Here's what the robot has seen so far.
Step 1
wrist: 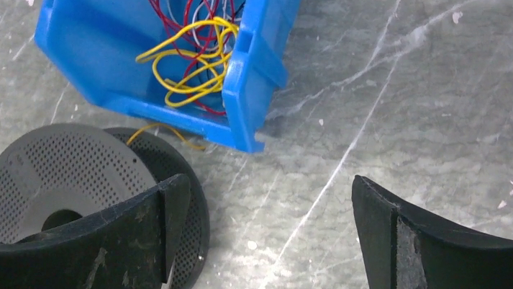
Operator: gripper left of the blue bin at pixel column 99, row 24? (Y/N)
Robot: N
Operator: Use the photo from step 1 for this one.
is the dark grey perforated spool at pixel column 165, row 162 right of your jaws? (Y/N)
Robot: N
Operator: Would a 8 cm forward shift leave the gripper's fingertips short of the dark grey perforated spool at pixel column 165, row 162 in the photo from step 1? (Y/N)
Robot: Y
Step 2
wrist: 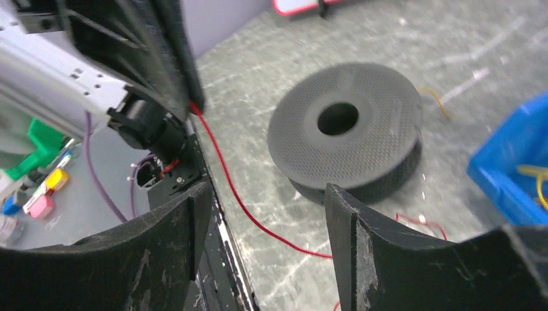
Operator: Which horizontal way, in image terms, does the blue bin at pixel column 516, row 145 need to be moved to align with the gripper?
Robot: left
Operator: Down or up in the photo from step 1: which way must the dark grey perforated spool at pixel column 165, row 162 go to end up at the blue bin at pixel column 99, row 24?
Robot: up
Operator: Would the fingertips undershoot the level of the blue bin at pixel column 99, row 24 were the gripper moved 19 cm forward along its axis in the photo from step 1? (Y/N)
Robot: N
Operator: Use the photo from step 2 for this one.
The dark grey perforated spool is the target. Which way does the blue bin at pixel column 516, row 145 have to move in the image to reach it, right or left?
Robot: left
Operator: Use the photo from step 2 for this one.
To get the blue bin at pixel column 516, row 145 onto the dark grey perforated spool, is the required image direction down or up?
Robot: up
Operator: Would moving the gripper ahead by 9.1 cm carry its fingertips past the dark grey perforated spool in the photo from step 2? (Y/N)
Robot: N
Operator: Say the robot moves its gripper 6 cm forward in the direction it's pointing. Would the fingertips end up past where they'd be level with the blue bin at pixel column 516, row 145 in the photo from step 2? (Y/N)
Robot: N
